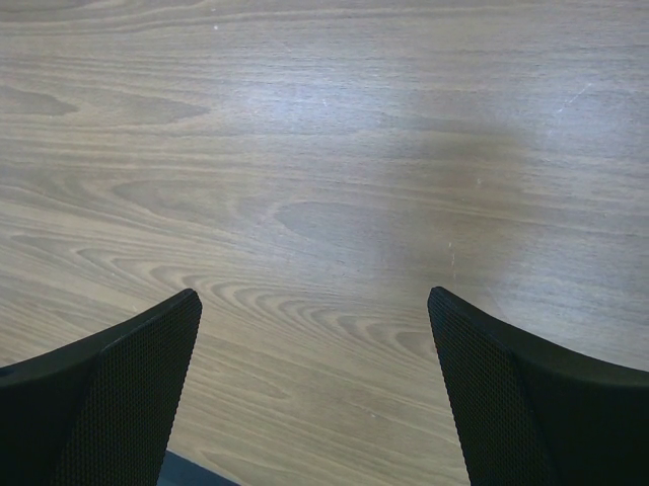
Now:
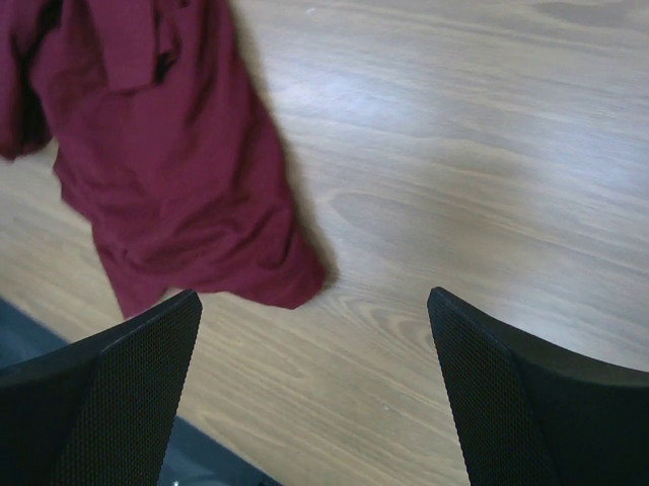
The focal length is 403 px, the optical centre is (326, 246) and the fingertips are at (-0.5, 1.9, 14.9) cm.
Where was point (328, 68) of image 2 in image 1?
[245, 82]
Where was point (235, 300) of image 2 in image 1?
[206, 330]
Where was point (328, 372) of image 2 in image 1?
[309, 388]
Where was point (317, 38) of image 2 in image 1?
[229, 54]
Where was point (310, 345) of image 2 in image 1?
[287, 364]
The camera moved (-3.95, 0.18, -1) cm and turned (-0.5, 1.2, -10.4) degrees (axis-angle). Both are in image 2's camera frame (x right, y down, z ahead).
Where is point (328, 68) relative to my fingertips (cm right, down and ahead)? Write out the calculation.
Match in image 1: (245, 82)
Lens distortion: small
With the camera's turn undone = (245, 82) rotated by (0.5, -1.2, 10.4) degrees = (267, 64)
Shift in x = 267 − 328 = -61 px
Pixels from centre = 267 − 326 = -59 px
Depth = (focal length × move right − pixels from centre × move ahead) ÷ shift = (403 × (-3.95) − (-59) × (-1)) ÷ (-61) = (-1591.85 − 59) ÷ (-61) = -1650.85 ÷ (-61) = 27.1 cm
Right of the camera = (x − centre x) × depth ÷ focal length = (328 − 326) × 27.1 ÷ 403 = 0.1 cm
Down from the camera = (y − centre y) × depth ÷ focal length = (68 − 246) × 27.1 ÷ 403 = -12.0 cm
Offset = (right, down, depth) − fingertips = (0.1, -12.0, 27.1) − (-0.5, 1.9, 14.9) = (0.6, -13.9, 12.2) cm
Between the fingers? no
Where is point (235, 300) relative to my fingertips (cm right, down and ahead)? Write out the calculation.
Match in image 1: (206, 330)
Lens distortion: small
With the camera's turn undone = (206, 330) rotated by (0.5, -1.2, 10.4) degrees = (184, 303)
Shift in x = 184 − 235 = -51 px
Pixels from centre = 184 − 326 = -142 px
Depth = (focal length × move right − pixels from centre × move ahead) ÷ shift = (403 × (-3.95) − (-142) × (-1)) ÷ (-51) = (-1591.85 − 142) ÷ (-51) = -1733.85 ÷ (-51) = 34.0 cm
Right of the camera = (x − centre x) × depth ÷ focal length = (235 − 326) × 34.0 ÷ 403 = -7.7 cm
Down from the camera = (y − centre y) × depth ÷ focal length = (300 − 246) × 34.0 ÷ 403 = 4.6 cm
Offset = (right, down, depth) − fingertips = (-7.7, 4.6, 34.0) − (-0.5, 1.9, 14.9) = (-7.2, 2.7, 19.1) cm
Between the fingers? no
